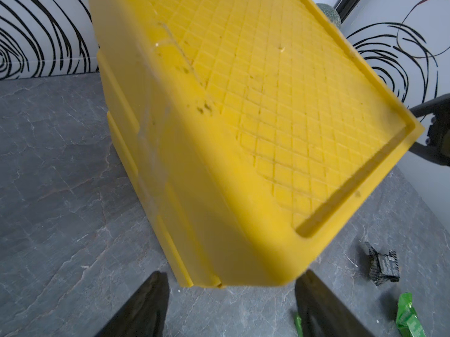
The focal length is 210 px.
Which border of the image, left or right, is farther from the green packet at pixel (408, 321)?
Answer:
left
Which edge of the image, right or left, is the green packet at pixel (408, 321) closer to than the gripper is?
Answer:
right
